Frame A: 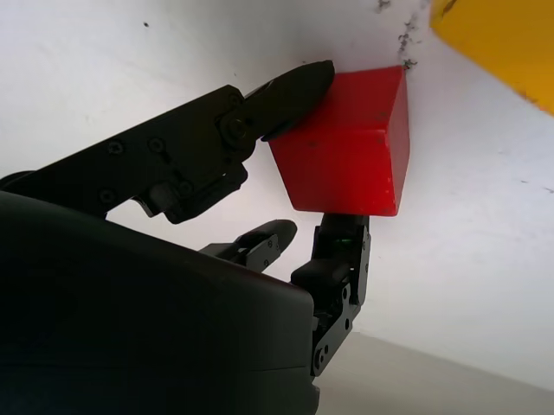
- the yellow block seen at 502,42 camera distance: 77 mm
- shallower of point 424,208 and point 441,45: Point 441,45
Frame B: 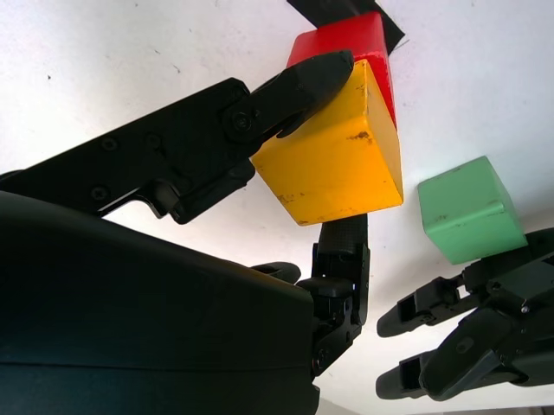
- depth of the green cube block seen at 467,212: 213 mm
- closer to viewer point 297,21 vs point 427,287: Point 297,21
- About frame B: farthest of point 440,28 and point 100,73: Point 100,73
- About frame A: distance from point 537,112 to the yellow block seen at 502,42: 94 mm
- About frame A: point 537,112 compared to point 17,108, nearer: Point 537,112
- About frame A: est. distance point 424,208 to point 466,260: 86 mm
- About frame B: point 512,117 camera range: 207 mm
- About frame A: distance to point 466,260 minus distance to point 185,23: 125 mm
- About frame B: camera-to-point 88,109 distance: 258 mm
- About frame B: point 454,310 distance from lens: 265 mm
